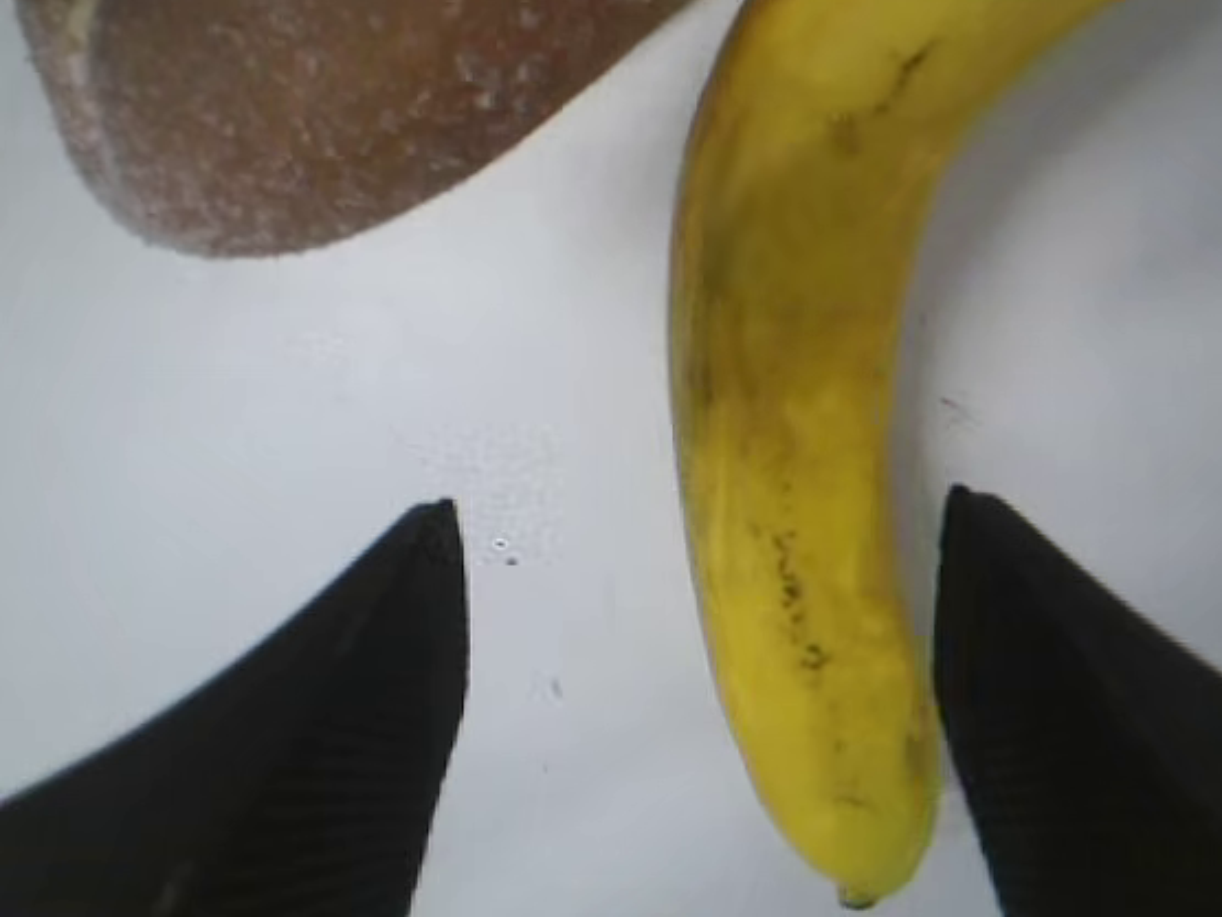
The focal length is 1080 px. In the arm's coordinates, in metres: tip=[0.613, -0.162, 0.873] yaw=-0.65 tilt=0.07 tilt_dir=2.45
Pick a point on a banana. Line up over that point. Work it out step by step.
Banana: pixel (805, 302)
Where the gripper would land: (710, 422)
Error right in the image ≈ 0.013 m
Error up in the image ≈ 0.019 m
Image right, in the arm's axes = (cos(yaw), sin(yaw)) = (cos(-0.65), sin(-0.65)) = (0.796, -0.605)
Image up, in the arm's axes = (-sin(yaw), cos(yaw)) = (0.605, 0.796)
Move = error right × image right + error up × image up = 0.013 × (0.796, -0.605) + 0.019 × (0.605, 0.796) = (0.022, 0.007) m
New position = tip + move = (0.613, -0.162) + (0.022, 0.007) = (0.635, -0.155) m
Distance to move = √(0.022² + 0.007²) = 0.023 m
Lined up before the move (within 0.02 m)? 0.023 ≥ 0.02, so no
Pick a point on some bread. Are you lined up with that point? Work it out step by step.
Bread: pixel (394, 16)
Where the gripper would land: (710, 422)
Error right in the image ≈ -0.033 m
Error up in the image ≈ 0.058 m
Image right, in the arm's axes = (cos(yaw), sin(yaw)) = (cos(-0.65), sin(-0.65)) = (0.796, -0.605)
Image up, in the arm's axes = (-sin(yaw), cos(yaw)) = (0.605, 0.796)
Move = error right × image right + error up × image up = -0.033 × (0.796, -0.605) + 0.058 × (0.605, 0.796) = (0.009, 0.066) m
New position = tip + move = (0.613, -0.162) + (0.009, 0.066) = (0.622, -0.096) m
Distance to move = √(0.009² + 0.066²) = 0.067 m
Lined up (within 0.02 m)? 0.067 ≥ 0.02, so no
